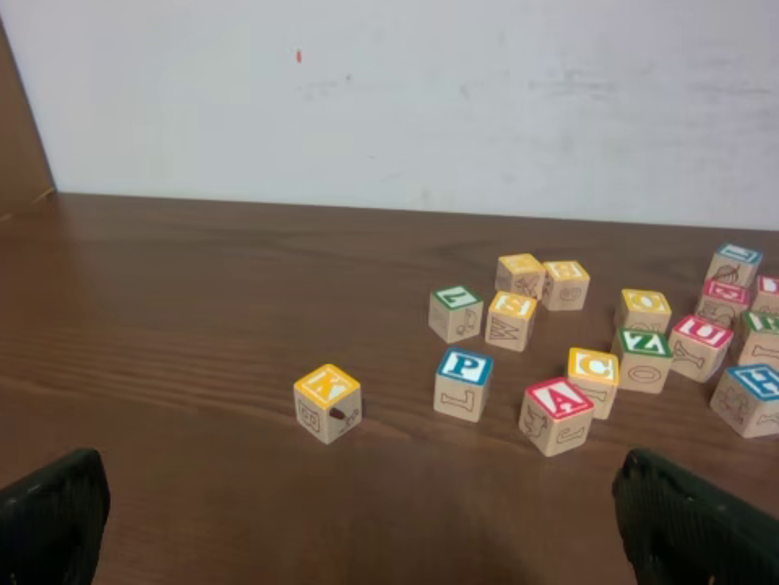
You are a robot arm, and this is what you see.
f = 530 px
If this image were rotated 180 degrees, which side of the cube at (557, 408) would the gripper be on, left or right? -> right
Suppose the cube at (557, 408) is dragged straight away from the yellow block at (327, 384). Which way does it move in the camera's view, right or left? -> right
